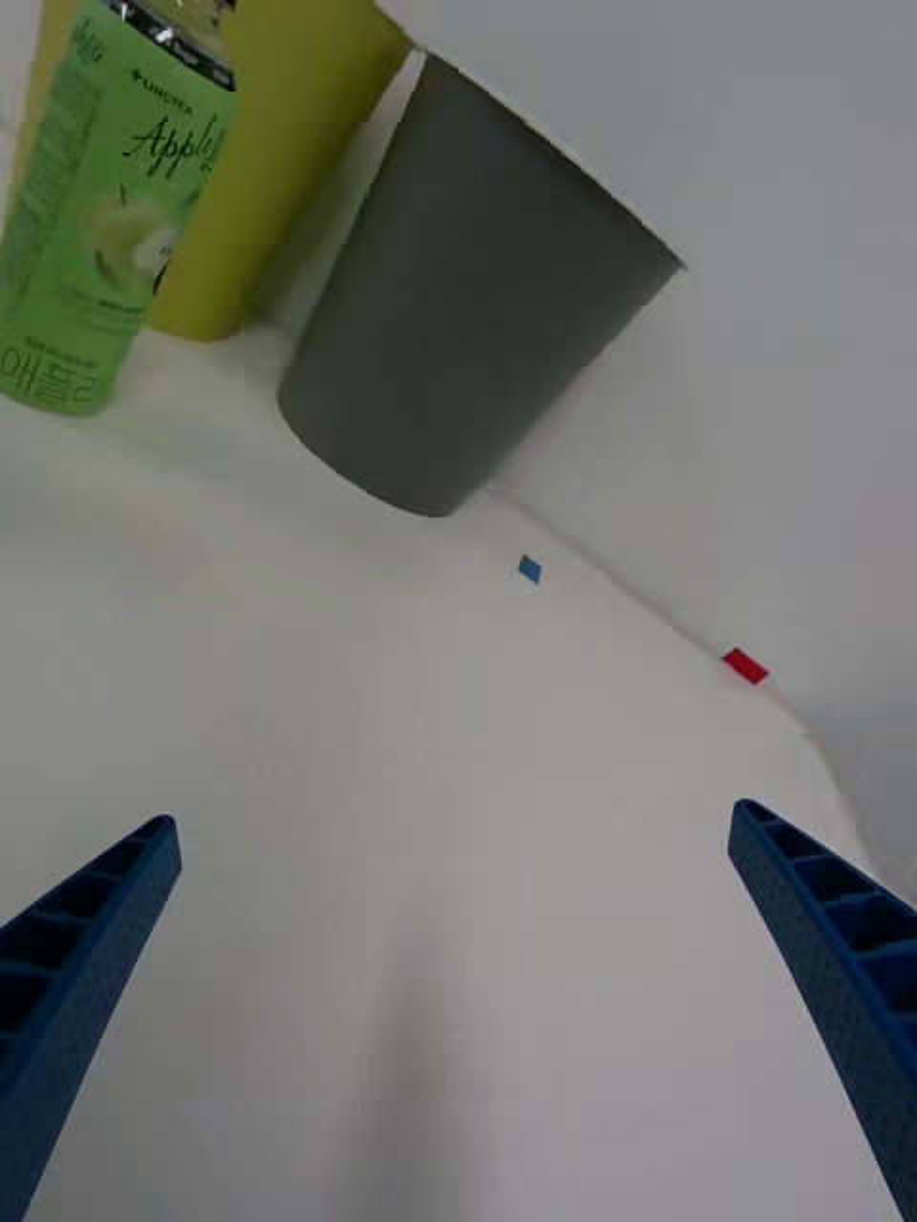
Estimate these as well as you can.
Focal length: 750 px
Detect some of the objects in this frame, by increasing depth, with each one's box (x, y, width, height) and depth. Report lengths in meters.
1. green apple drink bottle: [0, 0, 235, 414], 0.288 m
2. yellow cup: [13, 0, 398, 340], 0.412 m
3. gray cup: [279, 57, 401, 459], 0.418 m

